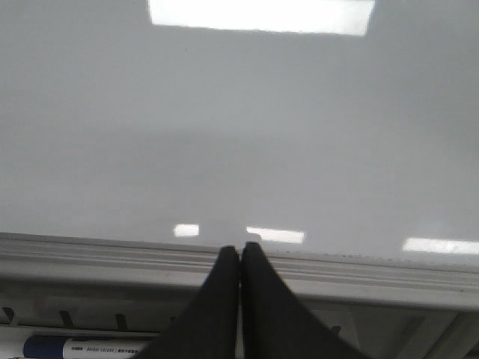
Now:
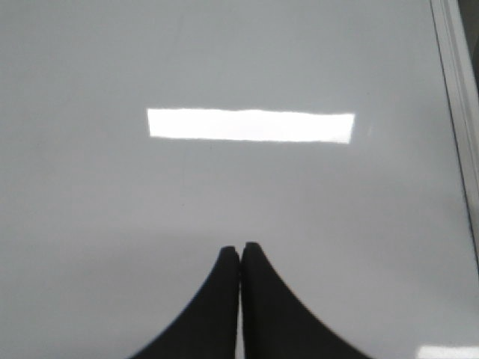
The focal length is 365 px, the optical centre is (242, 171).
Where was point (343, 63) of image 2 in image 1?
out of view
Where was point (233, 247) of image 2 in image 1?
on the gripper
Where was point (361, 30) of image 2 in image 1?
out of view
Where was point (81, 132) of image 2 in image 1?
out of view
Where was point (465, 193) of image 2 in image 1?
out of view
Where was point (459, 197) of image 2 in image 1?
out of view
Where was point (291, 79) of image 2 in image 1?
out of view
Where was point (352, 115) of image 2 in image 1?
out of view
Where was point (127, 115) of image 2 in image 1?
out of view
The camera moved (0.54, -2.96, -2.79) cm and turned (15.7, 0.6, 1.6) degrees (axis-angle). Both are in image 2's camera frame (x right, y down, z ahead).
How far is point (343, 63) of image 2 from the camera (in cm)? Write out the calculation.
Match in image 1: out of view, so can't triangulate
Depth by eye ≈ 32.3 cm
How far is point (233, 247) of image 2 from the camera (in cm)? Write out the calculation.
Match in image 1: it moves with the camera, so can't triangulate
Depth by eye ≈ 10.8 cm
